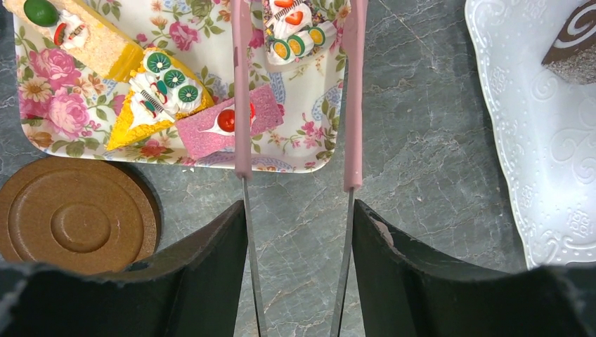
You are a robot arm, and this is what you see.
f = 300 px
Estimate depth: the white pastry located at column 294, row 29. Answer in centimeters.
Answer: It's roughly 18.5 cm from the lens.
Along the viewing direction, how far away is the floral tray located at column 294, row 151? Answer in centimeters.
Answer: 23.4 cm or so.
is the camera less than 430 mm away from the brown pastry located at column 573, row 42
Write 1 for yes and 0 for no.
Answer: 1
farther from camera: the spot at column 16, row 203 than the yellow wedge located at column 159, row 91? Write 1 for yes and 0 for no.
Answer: 1
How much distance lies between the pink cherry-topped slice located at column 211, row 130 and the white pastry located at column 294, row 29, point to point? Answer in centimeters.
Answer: Looks like 8.1 cm.
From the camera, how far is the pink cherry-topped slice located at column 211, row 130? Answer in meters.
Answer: 0.191 m or so.
